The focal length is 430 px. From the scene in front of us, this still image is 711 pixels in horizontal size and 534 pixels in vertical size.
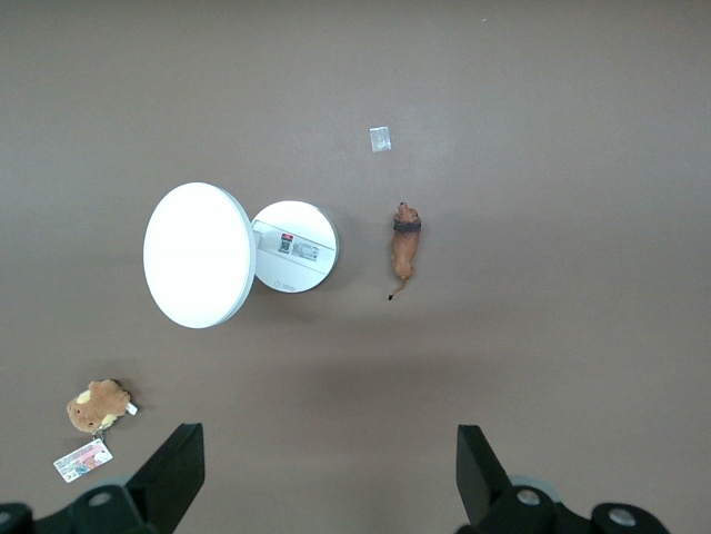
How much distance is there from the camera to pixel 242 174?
22.46 inches

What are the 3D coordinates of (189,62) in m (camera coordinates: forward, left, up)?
(0.556, 0.221, 0.272)

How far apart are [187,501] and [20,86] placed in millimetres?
670

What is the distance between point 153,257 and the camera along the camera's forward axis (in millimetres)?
354

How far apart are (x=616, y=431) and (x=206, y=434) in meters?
0.575

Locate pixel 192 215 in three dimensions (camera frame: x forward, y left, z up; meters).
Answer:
(0.337, 0.131, 0.044)

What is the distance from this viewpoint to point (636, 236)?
55.3 cm

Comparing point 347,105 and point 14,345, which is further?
point 14,345

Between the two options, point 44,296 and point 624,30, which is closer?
point 624,30

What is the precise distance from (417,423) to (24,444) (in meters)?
0.582

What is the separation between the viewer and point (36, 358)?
2.029 ft

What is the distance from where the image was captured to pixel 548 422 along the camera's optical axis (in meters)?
0.589

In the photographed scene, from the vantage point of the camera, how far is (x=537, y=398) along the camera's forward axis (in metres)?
0.586

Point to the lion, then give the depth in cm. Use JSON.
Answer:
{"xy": [404, 250], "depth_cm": 52.2}

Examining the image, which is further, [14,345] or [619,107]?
[14,345]

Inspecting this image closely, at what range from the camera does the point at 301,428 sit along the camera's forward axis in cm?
61.0

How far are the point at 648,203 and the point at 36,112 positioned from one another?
32.12 inches

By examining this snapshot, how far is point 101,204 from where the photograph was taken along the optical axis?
1.921 ft
